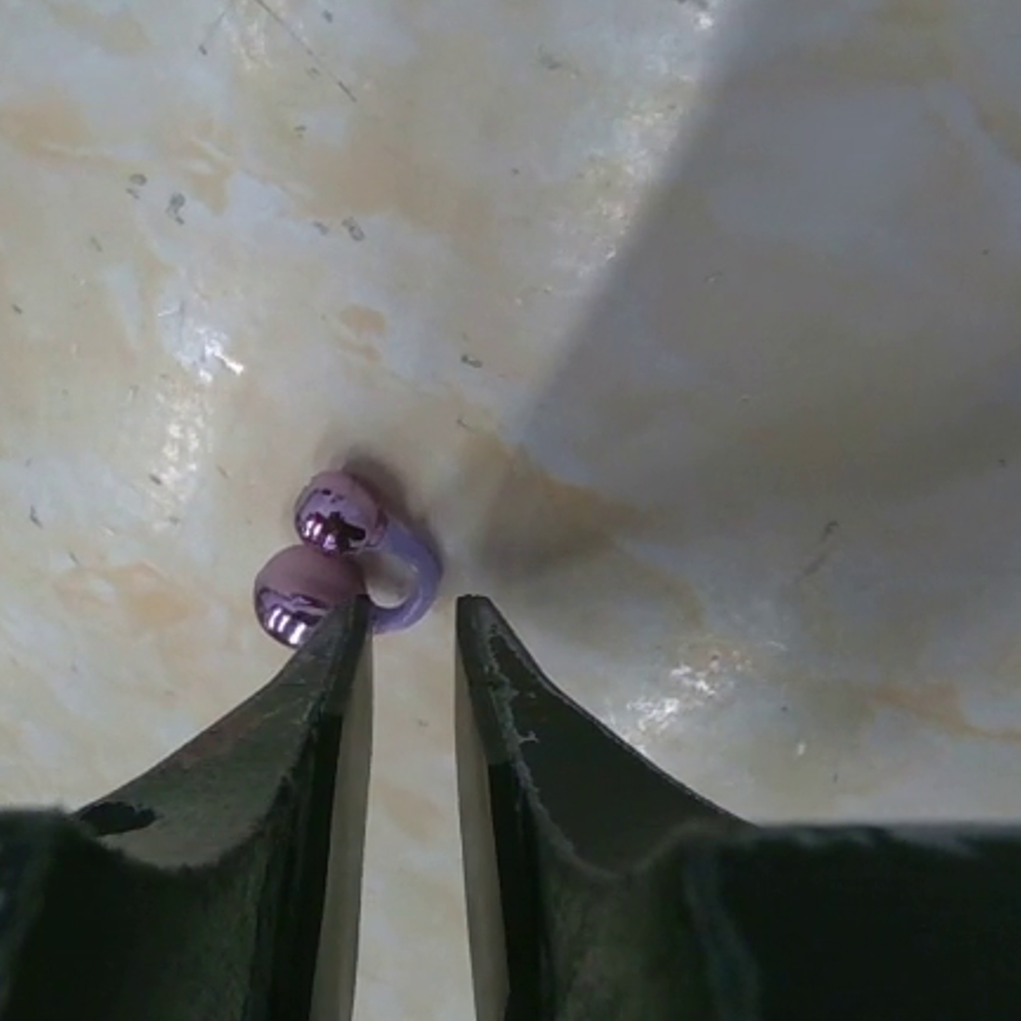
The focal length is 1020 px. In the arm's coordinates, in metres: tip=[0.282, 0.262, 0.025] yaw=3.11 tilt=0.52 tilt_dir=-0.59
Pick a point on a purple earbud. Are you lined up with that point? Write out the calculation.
Purple earbud: pixel (312, 578)
Spot straight below the gripper: (439, 576)
Error right in the image ≈ -0.017 m
Error up in the image ≈ 0.000 m
Image right, in the arm's axes = (cos(yaw), sin(yaw)) = (cos(3.11), sin(3.11)) = (-1.000, 0.032)
Image up, in the arm's axes = (-sin(yaw), cos(yaw)) = (-0.032, -1.000)
Move = error right × image right + error up × image up = -0.017 × (-1.000, 0.032) + 0.000 × (-0.032, -1.000) = (0.017, -0.001) m
New position = tip + move = (0.282, 0.262) + (0.017, -0.001) = (0.299, 0.261) m
Distance to move = √(0.017² + (-0.001)²) = 0.017 m
Lined up (within 0.02 m)? 0.017 < 0.02, so yes
